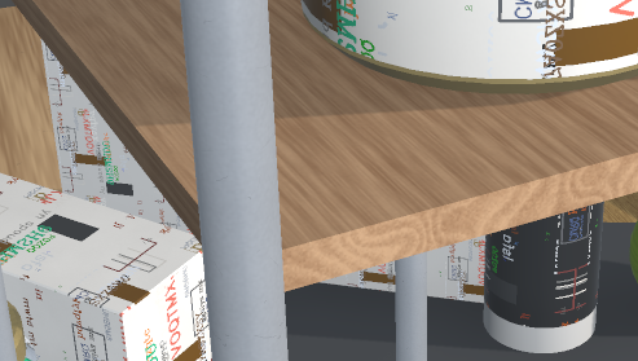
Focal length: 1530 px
- nearer of point (99, 359) and point (229, 131): point (229, 131)
- camera range to the box at (60, 273): 0.697 metres
- farther object (point (145, 350) | point (480, 91)): point (145, 350)
- point (350, 196) camera depth: 0.255 metres
